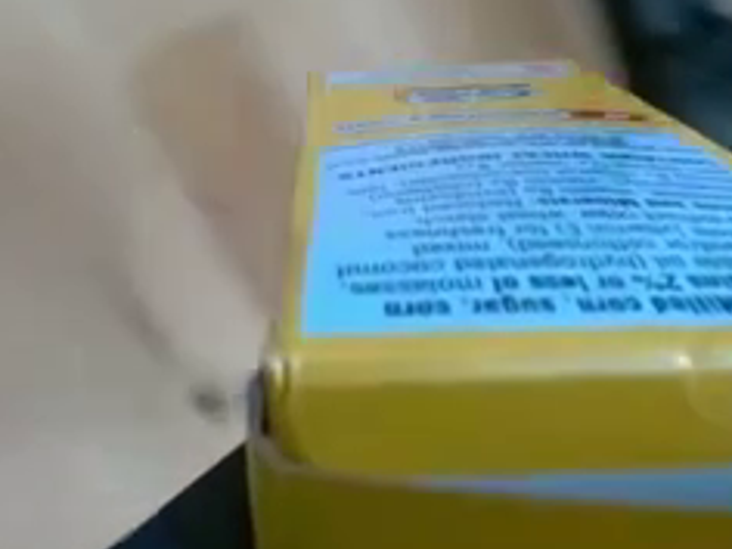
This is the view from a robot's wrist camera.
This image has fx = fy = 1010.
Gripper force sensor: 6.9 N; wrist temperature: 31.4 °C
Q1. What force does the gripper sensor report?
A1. The gripper sensor reports a force of 6.9 N.

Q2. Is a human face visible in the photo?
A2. No, there is no human face visible in the photo.

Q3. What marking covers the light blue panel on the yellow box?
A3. Lines of dark printed text

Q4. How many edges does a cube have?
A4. A cube has twelve edges.

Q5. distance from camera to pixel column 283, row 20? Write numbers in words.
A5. One hundred ninety-six millimetres.

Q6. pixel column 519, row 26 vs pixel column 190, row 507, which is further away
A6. Pixel column 519, row 26.

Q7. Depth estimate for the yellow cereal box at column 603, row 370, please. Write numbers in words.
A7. Fifty millimetres.

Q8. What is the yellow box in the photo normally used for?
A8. It is normally used for packaging and storing a food product.

